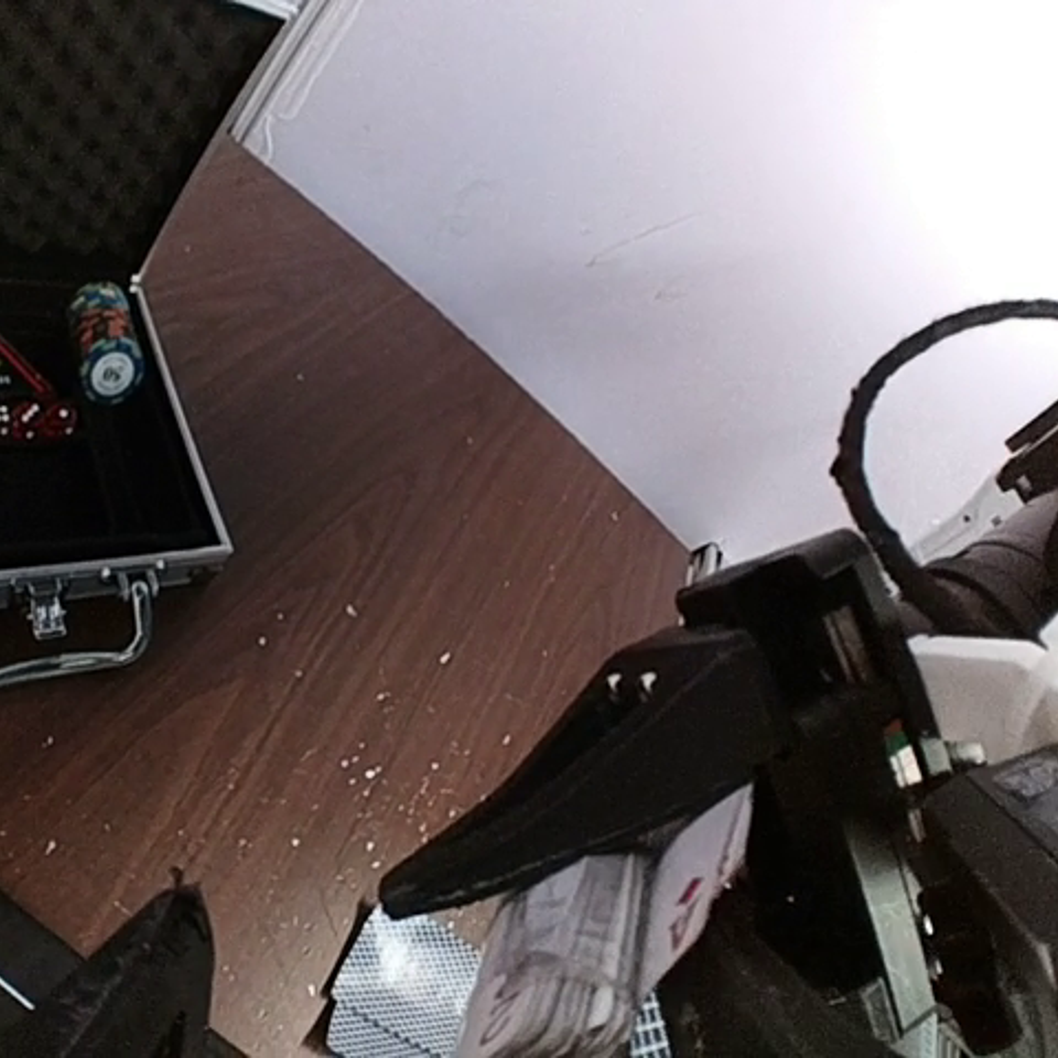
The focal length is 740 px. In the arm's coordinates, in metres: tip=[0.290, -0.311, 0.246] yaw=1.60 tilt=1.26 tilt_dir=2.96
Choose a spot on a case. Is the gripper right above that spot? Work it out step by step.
Case: at (31, 591)
Spot straight below the gripper: (113, 1023)
Gap right in the image ≈ -0.083 m
Gap up in the image ≈ 0.163 m
Image right, in the arm's axes = (cos(yaw), sin(yaw)) = (cos(1.60), sin(1.60)) = (-0.029, 1.000)
Image up, in the arm's axes = (-sin(yaw), cos(yaw)) = (-1.000, -0.029)
Move = gap right × image right + gap up × image up = -0.083 × (-0.029, 1.000) + 0.163 × (-1.000, -0.029) = (-0.161, -0.088) m
Target = tip + move = (0.290, -0.311) + (-0.161, -0.088) = (0.129, -0.399) m
Length of the move = √((-0.161)² + (-0.088)²) = 0.183 m
Lined up (within 0.02 m)? 0.183 ≥ 0.02, so no
